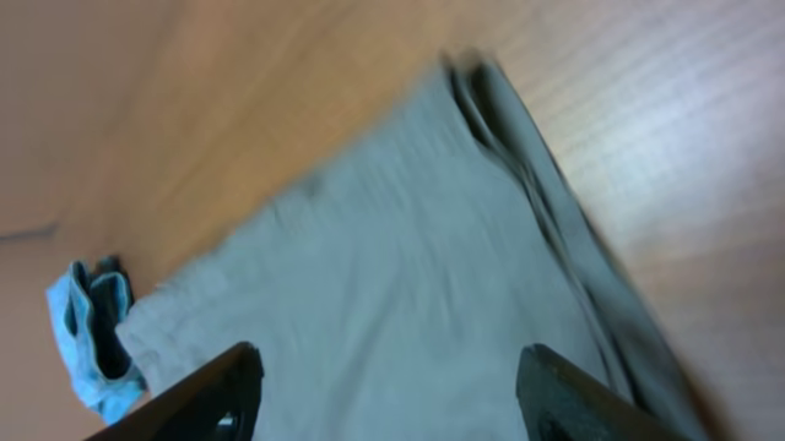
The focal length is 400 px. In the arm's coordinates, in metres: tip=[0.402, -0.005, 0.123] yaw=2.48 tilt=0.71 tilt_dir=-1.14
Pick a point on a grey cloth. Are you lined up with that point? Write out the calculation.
Grey cloth: at (421, 263)
Where the gripper would land if lowered vertically: (553, 262)
Error right in the image ≈ -0.081 m
Error up in the image ≈ -0.013 m
Image right, in the arm's axes = (cos(yaw), sin(yaw)) = (cos(2.48), sin(2.48)) = (-0.789, 0.614)
Image up, in the arm's axes = (-sin(yaw), cos(yaw)) = (-0.614, -0.789)
Move = error right * image right + error up * image up = -0.081 * (-0.789, 0.614) + (-0.013) * (-0.614, -0.789) = (0.072, -0.039) m
New position = tip + move = (0.402, -0.005) + (0.072, -0.039) = (0.474, -0.044) m
Distance to move = sqrt(0.072^2 + (-0.039)^2) = 0.082 m
Lined up (within 0.02 m)? 0.082 >= 0.02, so no
